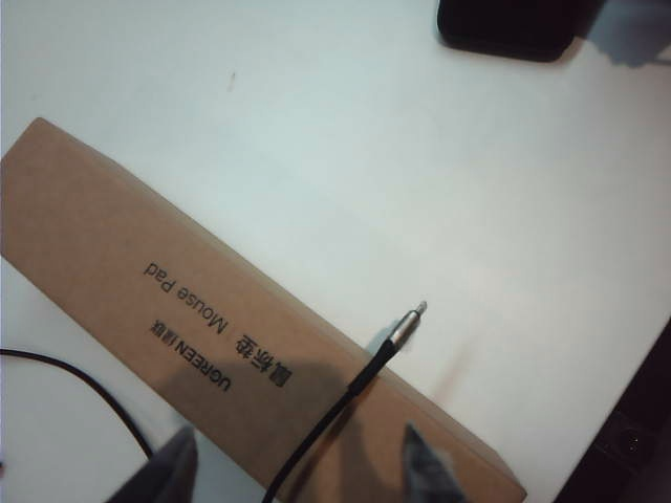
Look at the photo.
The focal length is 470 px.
- What's the distance to the point at (173, 427) from the camera position? A rough figure will do.
- It's 28 centimeters away.
- What is the depth value of the point at (110, 423)? A rough figure will do.
- It's roughly 28 centimeters from the lens.
- What's the camera's distance to the point at (482, 428)? A rough figure will do.
- Depth: 26 centimeters.
- Does the point at (536, 124) lie beyond 46 centimeters of the camera? Reply YES or NO.
- NO
- distance from camera to the point at (448, 175)? A rough figure will do.
- About 29 centimeters from the camera.
- How far away does the point at (467, 43) sit from the point where this was shot? A rough figure will do.
- I'd estimate 30 centimeters.
